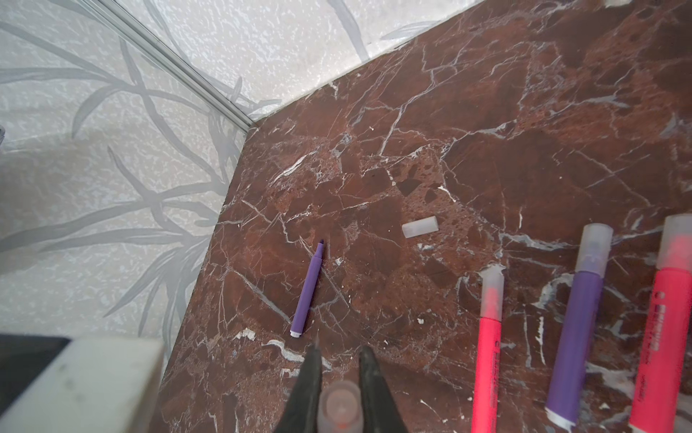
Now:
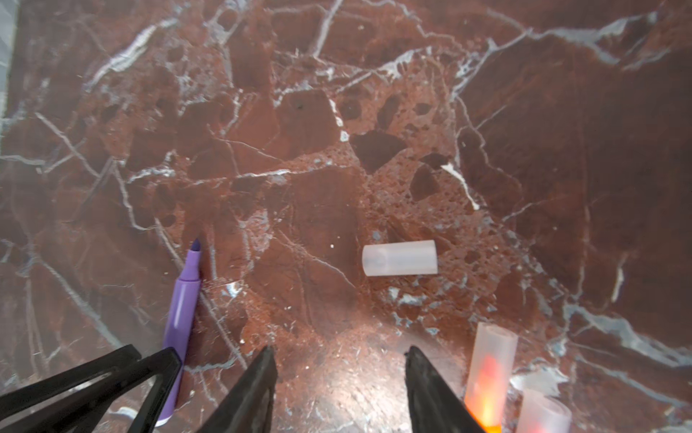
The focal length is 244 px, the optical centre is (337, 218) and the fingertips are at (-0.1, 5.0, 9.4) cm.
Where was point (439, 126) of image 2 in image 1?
[435, 172]
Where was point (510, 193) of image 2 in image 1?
[468, 193]
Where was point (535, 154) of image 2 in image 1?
[477, 176]
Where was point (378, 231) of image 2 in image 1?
[411, 219]
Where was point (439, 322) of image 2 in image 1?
[442, 254]
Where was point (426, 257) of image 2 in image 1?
[432, 222]
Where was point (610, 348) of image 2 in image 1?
[522, 248]
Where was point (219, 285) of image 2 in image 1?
[331, 261]
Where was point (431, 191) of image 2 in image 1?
[434, 198]
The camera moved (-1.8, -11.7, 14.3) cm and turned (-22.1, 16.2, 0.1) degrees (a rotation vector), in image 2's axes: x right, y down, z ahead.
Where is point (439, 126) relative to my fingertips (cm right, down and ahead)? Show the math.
Match in image 1: (435, 172)
Lens distortion: small
With the camera's turn undone = (435, 172) rotated by (22.1, -16.2, -0.1) degrees = (369, 69)
Parallax in x = 369 - 439 = -70 px
Pixels from centre = 369 - 337 = 32 px
Depth = (focal length * move right - pixels from centre * move ahead) / parallax = (244 * (-1.8) - 32 * 14.3) / (-70) = (-439.2 - 457.6) / (-70) = -896.8 / (-70) = 12.8 cm
Right of the camera: about 5.4 cm
Down from the camera: about -4.5 cm
From the fingertips = (right, down, depth) - fingertips = (5.4, -4.5, 12.8) - (-0.1, 5.0, 9.4) = (5.5, -9.5, 3.4) cm
Between the fingers? no
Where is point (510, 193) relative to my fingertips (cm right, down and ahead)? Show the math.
Match in image 1: (468, 193)
Lens distortion: small
With the camera's turn undone = (468, 193) rotated by (22.1, -16.2, -0.1) degrees = (398, 97)
Parallax in x = 398 - 510 = -112 px
Pixels from centre = 398 - 337 = 61 px
Depth = (focal length * move right - pixels from centre * move ahead) / parallax = (244 * (-1.8) - 61 * 14.3) / (-112) = (-439.2 - 872.3) / (-112) = -1311.5 / (-112) = 11.7 cm
Right of the camera = (x - centre x) * depth / focal length = (510 - 337) * 11.7 / 244 = 8.3 cm
Down from the camera = (y - centre y) * depth / focal length = (193 - 218) * 11.7 / 244 = -1.2 cm
From the fingertips = (right, down, depth) - fingertips = (8.3, -1.2, 11.7) - (-0.1, 5.0, 9.4) = (8.4, -6.2, 2.3) cm
Between the fingers? no
